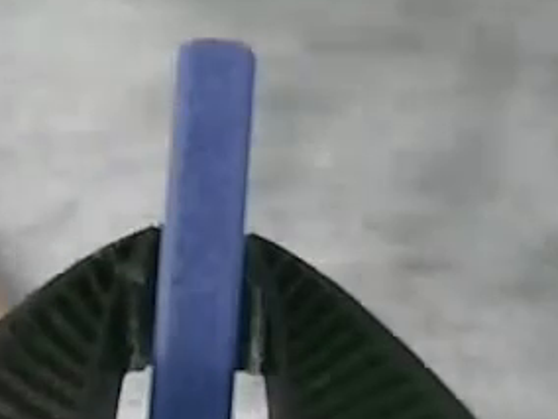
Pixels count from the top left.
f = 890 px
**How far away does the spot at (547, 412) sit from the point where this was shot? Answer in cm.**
Its depth is about 17.3 cm.

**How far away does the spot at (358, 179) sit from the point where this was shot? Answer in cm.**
Its depth is about 14.8 cm.

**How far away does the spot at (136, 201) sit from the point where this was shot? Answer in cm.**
Its depth is about 15.1 cm.

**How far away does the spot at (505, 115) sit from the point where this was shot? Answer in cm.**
Its depth is about 14.0 cm.

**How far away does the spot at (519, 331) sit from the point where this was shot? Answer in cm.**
Its depth is about 16.4 cm.

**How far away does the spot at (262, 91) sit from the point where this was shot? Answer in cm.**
Its depth is about 13.9 cm.

